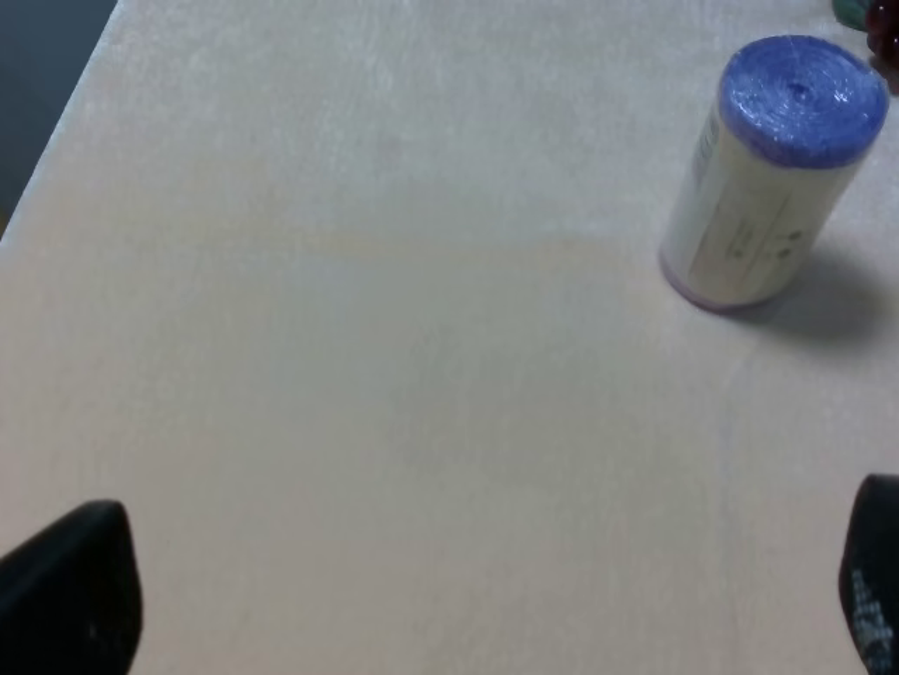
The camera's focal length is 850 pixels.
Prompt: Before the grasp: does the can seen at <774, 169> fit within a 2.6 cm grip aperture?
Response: nope

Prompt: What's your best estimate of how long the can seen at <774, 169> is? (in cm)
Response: 12.6

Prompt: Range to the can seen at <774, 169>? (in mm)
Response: 329

